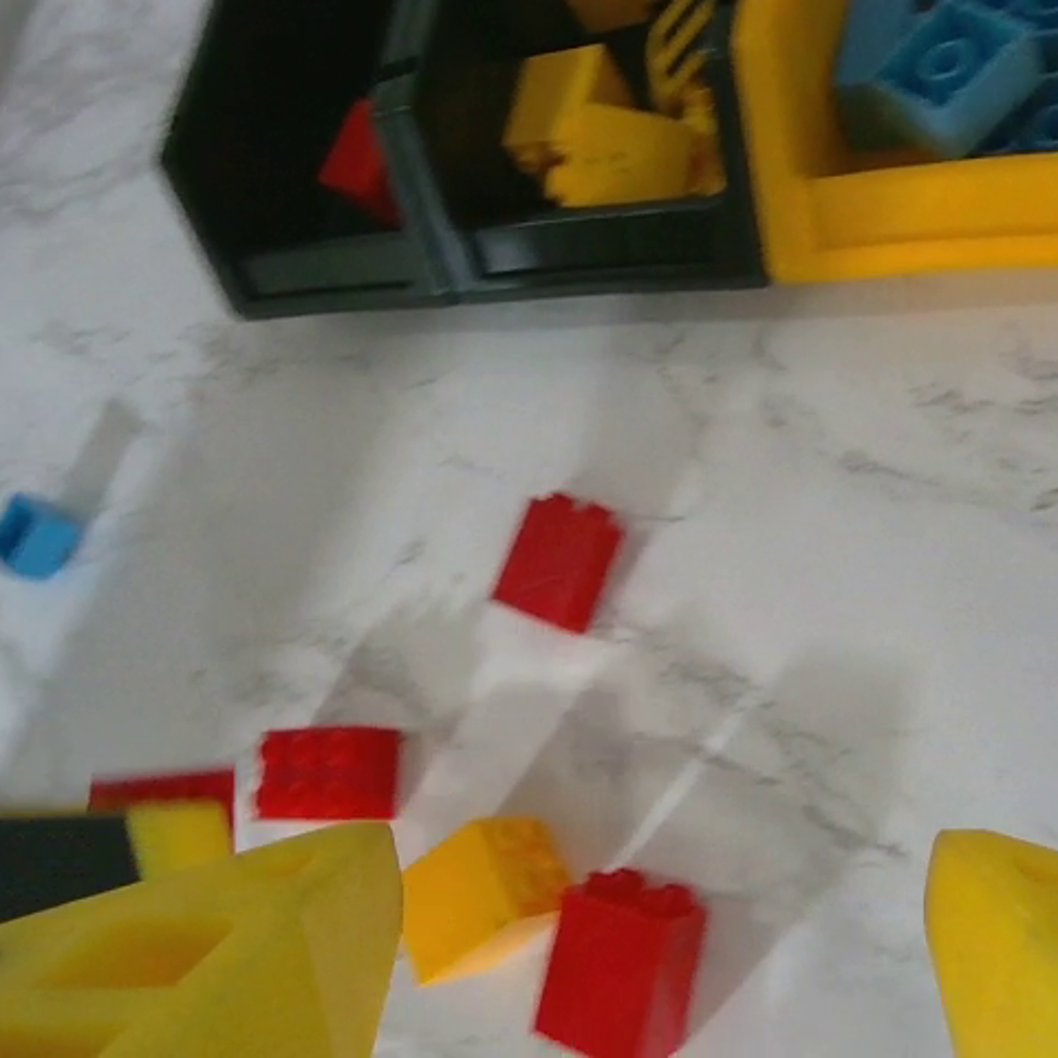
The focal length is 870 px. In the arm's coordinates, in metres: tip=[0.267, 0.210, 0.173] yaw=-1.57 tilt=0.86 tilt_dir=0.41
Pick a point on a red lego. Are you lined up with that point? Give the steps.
Red lego: at (622, 970)
Spot straight below the gripper: (920, 852)
Offset right in the picture ≈ -0.071 m
Offset up in the picture ≈ -0.029 m
Picture right, in the arm's axes = (cos(yaw), sin(yaw)) = (cos(-1.57), sin(-1.57)) = (0.001, -1.000)
Picture up, in the arm's axes = (-sin(yaw), cos(yaw)) = (1.000, 0.001)
Move = offset right × picture right + offset up × picture up = -0.071 × (0.001, -1.000) + (-0.029) × (1.000, 0.001) = (-0.029, 0.071) m
New position = tip + move = (0.267, 0.210) + (-0.029, 0.071) = (0.238, 0.281) m
Length of the move = √((-0.029)² + 0.071²) = 0.077 m
Lined up (within 0.02 m)? 0.077 ≥ 0.02, so no
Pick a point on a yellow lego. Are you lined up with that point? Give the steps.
Yellow lego: at (490, 887)
Spot straight below the gripper: (920, 852)
Offset right in the picture ≈ -0.112 m
Offset up in the picture ≈ -0.010 m
Picture right, in the arm's axes = (cos(yaw), sin(yaw)) = (cos(-1.57), sin(-1.57)) = (0.001, -1.000)
Picture up, in the arm's axes = (-sin(yaw), cos(yaw)) = (1.000, 0.001)
Move = offset right × picture right + offset up × picture up = -0.112 × (0.001, -1.000) + (-0.010) × (1.000, 0.001) = (-0.010, 0.112) m
New position = tip + move = (0.267, 0.210) + (-0.010, 0.112) = (0.257, 0.322) m
Length of the move = √((-0.010)² + 0.112²) = 0.112 m
Lined up (within 0.02 m)? 0.112 ≥ 0.02, so no
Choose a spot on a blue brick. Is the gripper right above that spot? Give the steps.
Blue brick: at (34, 538)
Spot straight below the gripper: (920, 852)
Offset right in the picture ≈ -0.382 m
Offset up in the picture ≈ 0.132 m
Picture right, in the arm's axes = (cos(yaw), sin(yaw)) = (cos(-1.57), sin(-1.57)) = (0.001, -1.000)
Picture up, in the arm's axes = (-sin(yaw), cos(yaw)) = (1.000, 0.001)
Move = offset right × picture right + offset up × picture up = -0.382 × (0.001, -1.000) + 0.132 × (1.000, 0.001) = (0.132, 0.382) m
New position = tip + move = (0.267, 0.210) + (0.132, 0.382) = (0.399, 0.592) m
Length of the move = √(0.132² + 0.382²) = 0.404 m
Lined up (within 0.02 m)? 0.404 ≥ 0.02, so no
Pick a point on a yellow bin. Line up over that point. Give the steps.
Yellow bin: at (847, 214)
Spot straight below the gripper: (920, 852)
Offset right in the picture ≈ 0.004 m
Offset up in the picture ≈ 0.167 m
Picture right, in the arm's axes = (cos(yaw), sin(yaw)) = (cos(-1.57), sin(-1.57)) = (0.001, -1.000)
Picture up, in the arm's axes = (-sin(yaw), cos(yaw)) = (1.000, 0.001)
Move = offset right × picture right + offset up × picture up = 0.004 × (0.001, -1.000) + 0.167 × (1.000, 0.001) = (0.167, -0.004) m
New position = tip + move = (0.267, 0.210) + (0.167, -0.004) = (0.434, 0.206) m
Length of the move = √(0.167² + (-0.004)²) = 0.167 m
Lined up already (within 0.02 m)? 0.167 ≥ 0.02, so no
